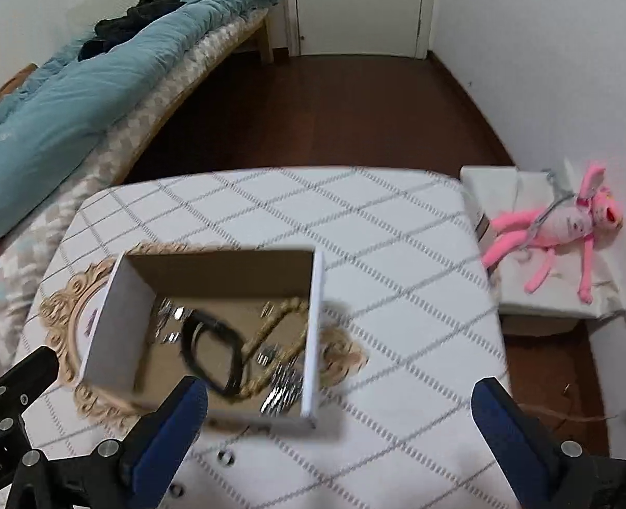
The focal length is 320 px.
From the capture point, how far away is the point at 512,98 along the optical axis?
0.916 meters

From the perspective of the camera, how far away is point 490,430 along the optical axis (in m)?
0.078

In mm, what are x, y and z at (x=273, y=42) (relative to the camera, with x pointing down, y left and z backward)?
(-1453, 294, -1831)

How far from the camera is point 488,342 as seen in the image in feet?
0.818

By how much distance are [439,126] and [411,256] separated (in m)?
1.220

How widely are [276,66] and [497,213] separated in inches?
68.62

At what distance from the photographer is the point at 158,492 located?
0.060m

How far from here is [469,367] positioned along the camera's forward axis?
0.238m

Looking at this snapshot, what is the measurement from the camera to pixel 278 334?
270mm

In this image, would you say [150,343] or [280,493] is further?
[150,343]

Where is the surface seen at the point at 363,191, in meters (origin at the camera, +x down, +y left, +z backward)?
(-0.076, -0.059, -0.374)

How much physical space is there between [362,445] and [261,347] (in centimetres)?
11.6

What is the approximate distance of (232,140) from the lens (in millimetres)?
1281

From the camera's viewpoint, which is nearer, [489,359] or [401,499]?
[401,499]

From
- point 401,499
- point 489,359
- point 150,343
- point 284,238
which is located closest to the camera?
point 401,499

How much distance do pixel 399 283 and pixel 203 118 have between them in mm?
1497

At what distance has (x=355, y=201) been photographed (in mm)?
364

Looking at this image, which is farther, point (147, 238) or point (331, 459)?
point (147, 238)

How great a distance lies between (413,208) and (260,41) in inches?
77.73

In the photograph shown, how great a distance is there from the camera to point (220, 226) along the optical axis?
35.8 cm

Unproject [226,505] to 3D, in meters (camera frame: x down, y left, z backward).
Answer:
(0.191, 0.073, -0.186)

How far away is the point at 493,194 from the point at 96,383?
842 millimetres

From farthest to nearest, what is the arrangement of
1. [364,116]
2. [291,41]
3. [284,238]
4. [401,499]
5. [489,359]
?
[291,41], [364,116], [284,238], [489,359], [401,499]
